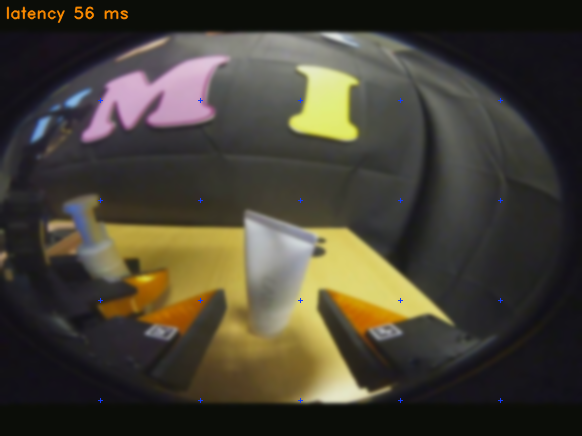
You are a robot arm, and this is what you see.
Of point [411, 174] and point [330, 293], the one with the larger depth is point [411, 174].
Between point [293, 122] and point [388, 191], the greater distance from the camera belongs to point [388, 191].
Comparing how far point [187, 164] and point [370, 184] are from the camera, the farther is point [370, 184].
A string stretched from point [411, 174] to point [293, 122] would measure 0.441 metres.
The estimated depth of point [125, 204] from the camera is 0.342 metres.
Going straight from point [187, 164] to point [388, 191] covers 0.574 metres.
